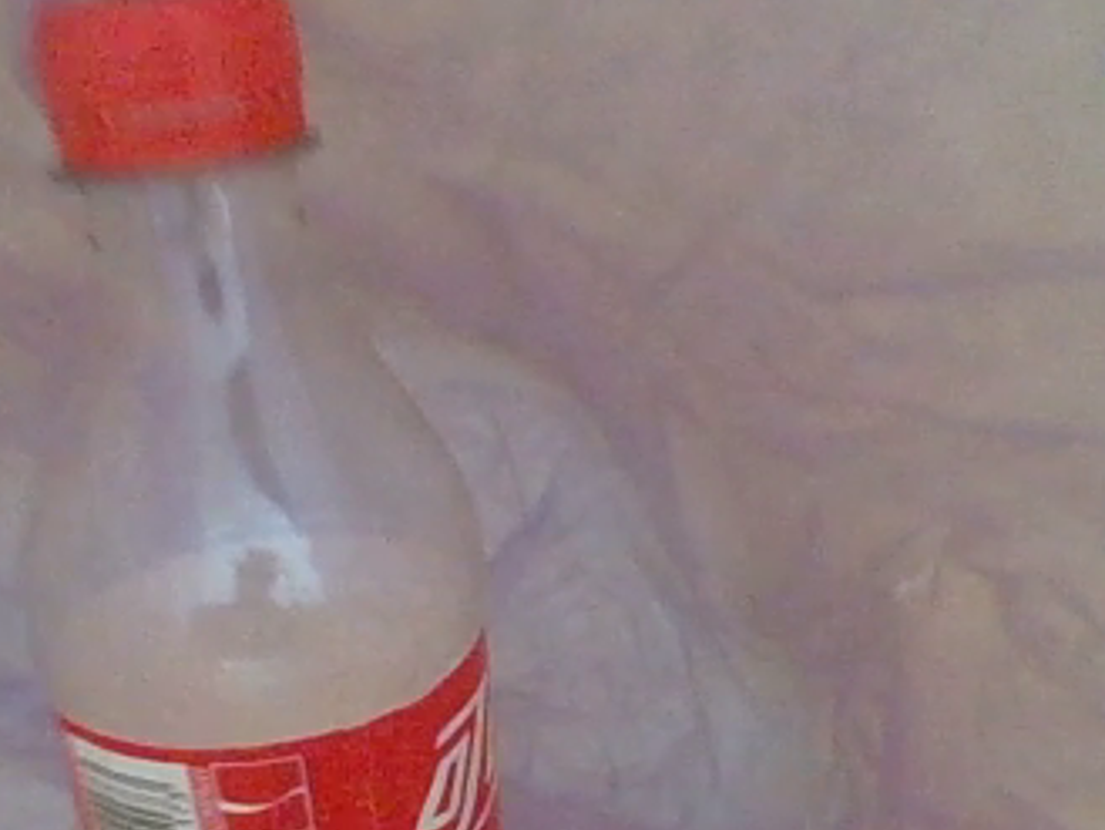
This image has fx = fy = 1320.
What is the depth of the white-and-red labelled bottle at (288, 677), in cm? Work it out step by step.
Physical size: about 5.6 cm
Opposite edges: (53, 695), (485, 663)
Size in pixels = sqrt((485 - 53)^2 + (695 - 663)^2) = 433 px
Depth = focal length * physical size / size in pixels = 1320 * 5.6 / 433 = 17.1 cm
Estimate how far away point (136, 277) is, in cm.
15.4
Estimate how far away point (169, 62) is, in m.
0.141
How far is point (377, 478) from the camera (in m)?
0.164
